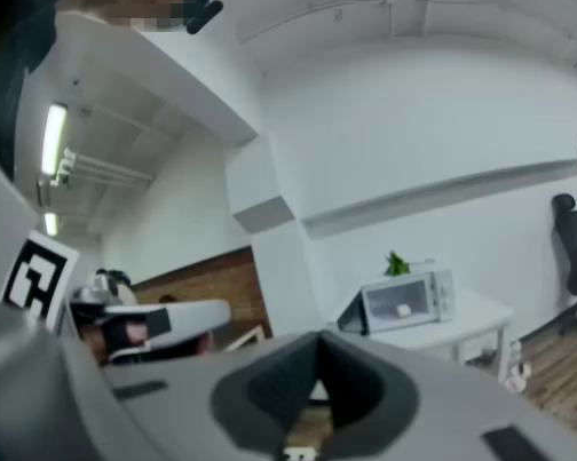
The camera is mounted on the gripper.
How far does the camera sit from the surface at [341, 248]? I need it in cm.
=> The camera is separated from the surface at [341, 248] by 115.9cm.
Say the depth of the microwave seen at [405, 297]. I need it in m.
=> The camera sees the microwave seen at [405, 297] at a depth of 0.674m.
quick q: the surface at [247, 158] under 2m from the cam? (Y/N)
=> Y
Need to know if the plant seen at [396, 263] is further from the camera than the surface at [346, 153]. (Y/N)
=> N
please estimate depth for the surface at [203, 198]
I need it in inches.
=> From where the picture was taken, the surface at [203, 198] is about 64.7in away.
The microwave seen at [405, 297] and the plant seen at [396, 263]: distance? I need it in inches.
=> Straight-line distance, the microwave seen at [405, 297] to the plant seen at [396, 263]: 7.3in.
